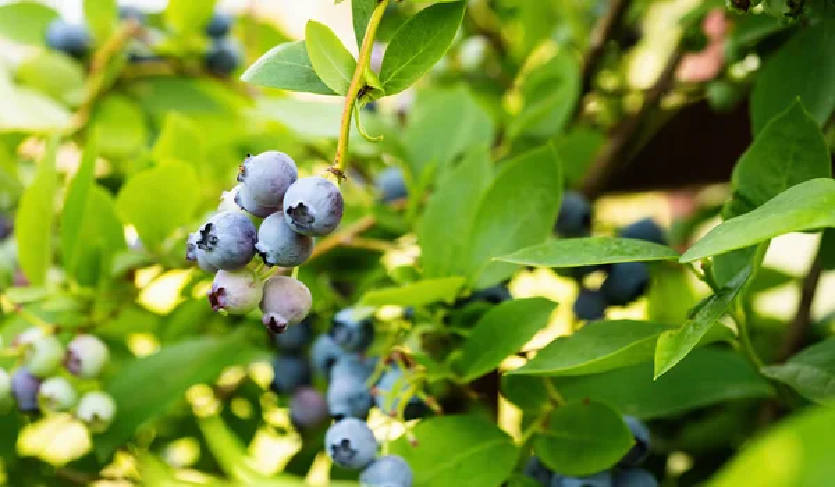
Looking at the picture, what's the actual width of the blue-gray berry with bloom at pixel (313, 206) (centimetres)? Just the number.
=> 1.3
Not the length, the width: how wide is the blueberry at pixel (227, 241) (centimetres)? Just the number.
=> 1.3
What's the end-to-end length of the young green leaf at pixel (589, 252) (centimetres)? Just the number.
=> 4.0
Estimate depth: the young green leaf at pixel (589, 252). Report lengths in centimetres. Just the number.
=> 29.4
